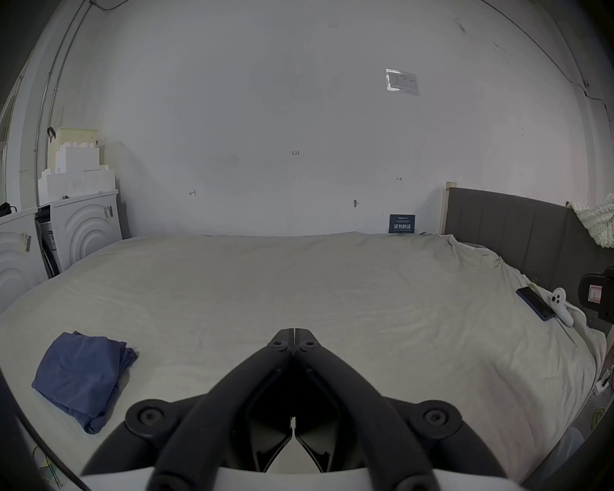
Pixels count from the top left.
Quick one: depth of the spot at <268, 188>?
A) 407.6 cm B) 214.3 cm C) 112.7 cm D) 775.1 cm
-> C
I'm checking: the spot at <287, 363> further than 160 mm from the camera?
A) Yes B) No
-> B
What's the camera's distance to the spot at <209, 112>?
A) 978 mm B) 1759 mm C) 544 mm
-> A
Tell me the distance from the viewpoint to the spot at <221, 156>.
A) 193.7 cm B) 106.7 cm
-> B
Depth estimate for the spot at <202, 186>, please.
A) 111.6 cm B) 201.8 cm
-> A
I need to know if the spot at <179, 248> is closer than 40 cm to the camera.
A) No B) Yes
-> A
